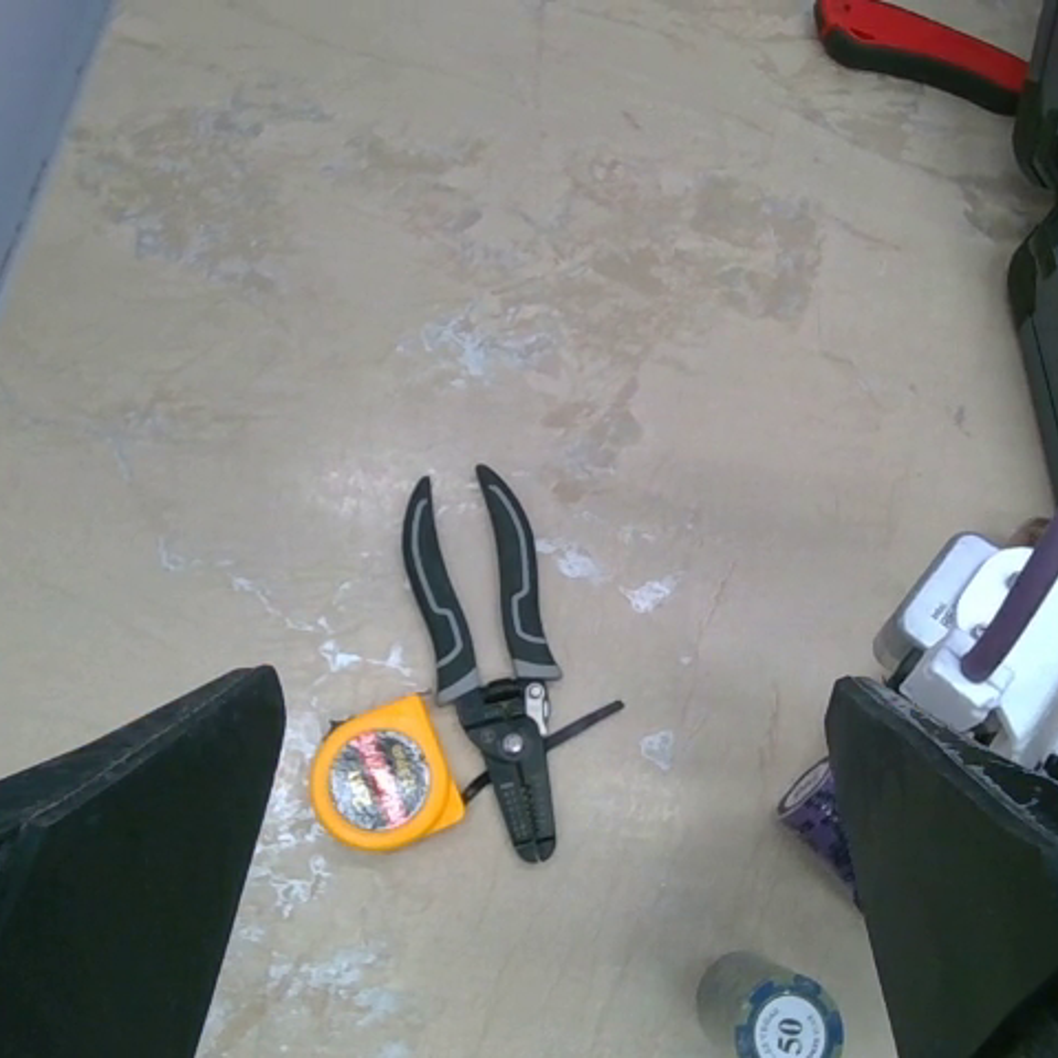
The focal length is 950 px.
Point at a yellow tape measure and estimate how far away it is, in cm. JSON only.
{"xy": [384, 792], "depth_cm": 38.7}
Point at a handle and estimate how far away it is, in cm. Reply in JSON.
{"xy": [532, 662], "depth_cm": 42.1}
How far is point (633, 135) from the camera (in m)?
0.521
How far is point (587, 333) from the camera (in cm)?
48.2
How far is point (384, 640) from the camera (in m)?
0.425
